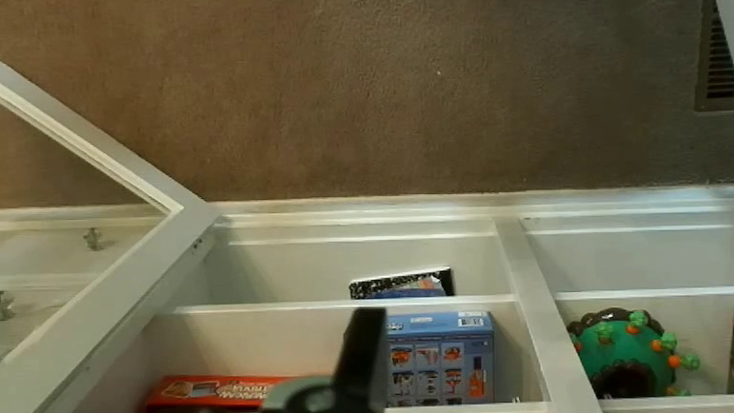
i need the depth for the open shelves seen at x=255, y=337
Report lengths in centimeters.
approx. 98.9 centimeters
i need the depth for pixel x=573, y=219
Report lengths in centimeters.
approx. 121.0 centimeters
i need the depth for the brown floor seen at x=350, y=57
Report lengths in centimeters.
approx. 123.6 centimeters
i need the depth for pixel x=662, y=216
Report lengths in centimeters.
approx. 119.3 centimeters
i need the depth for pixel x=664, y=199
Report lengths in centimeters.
approx. 122.7 centimeters
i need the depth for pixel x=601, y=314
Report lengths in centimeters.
approx. 92.5 centimeters
